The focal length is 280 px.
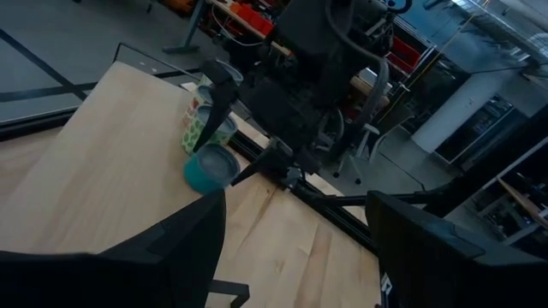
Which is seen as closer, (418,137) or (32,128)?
(32,128)

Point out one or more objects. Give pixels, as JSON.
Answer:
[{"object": "green-patterned can", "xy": [203, 119]}]

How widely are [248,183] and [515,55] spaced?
5.62 m

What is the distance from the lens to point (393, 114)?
10.806ft

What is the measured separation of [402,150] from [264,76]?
17.779ft

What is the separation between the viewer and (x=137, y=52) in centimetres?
281.4

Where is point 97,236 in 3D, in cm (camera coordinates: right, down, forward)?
(-15.7, 7.0, 24.1)

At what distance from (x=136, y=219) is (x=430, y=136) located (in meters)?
5.81

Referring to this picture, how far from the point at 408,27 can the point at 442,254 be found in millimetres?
5499

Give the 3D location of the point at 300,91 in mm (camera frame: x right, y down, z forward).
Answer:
(28, -74, 315)

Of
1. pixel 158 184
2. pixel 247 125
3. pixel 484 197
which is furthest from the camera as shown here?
pixel 484 197

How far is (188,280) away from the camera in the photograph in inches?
2.78

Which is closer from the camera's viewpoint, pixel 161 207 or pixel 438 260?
pixel 438 260

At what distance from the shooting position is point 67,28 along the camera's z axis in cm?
241.8

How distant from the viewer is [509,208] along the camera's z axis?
4224mm

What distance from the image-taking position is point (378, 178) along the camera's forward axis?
349.7 cm

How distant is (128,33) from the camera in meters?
3.00

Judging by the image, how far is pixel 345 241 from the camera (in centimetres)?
72.3
